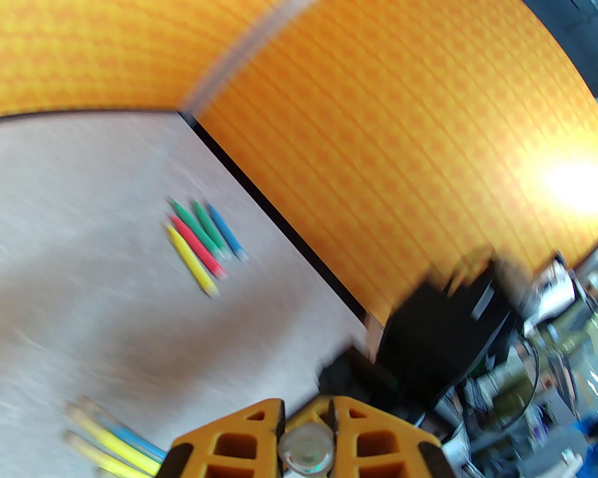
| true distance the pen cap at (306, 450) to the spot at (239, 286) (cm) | 42.5 |
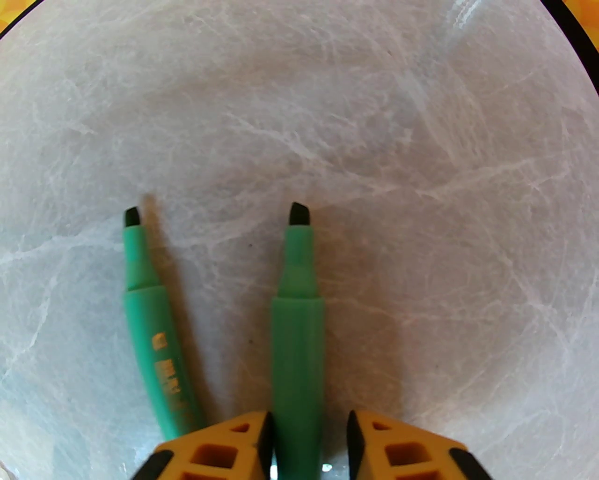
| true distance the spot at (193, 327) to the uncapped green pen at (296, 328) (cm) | 3.5 |
